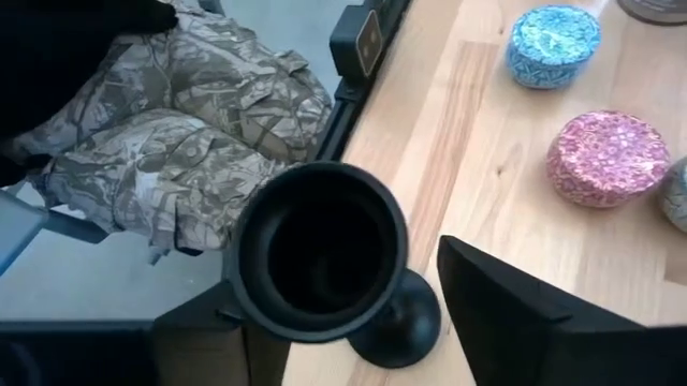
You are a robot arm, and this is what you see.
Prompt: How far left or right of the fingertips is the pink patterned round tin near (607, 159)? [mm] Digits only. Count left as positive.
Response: -159

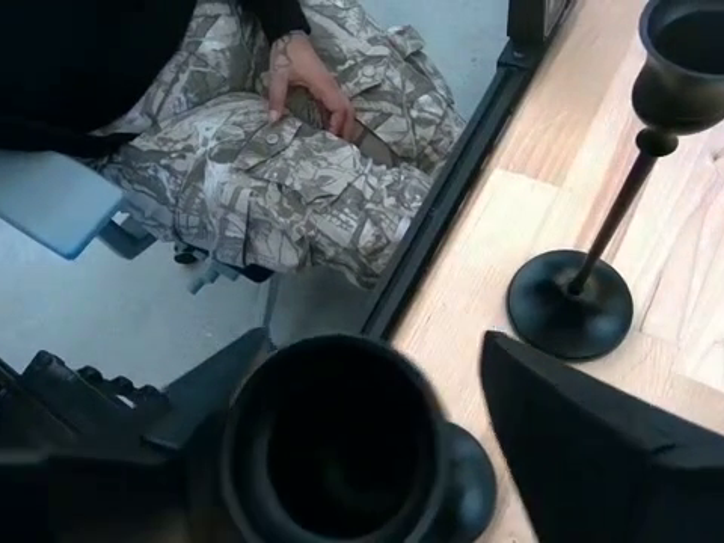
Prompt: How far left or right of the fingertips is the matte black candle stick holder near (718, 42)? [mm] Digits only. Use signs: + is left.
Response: -81

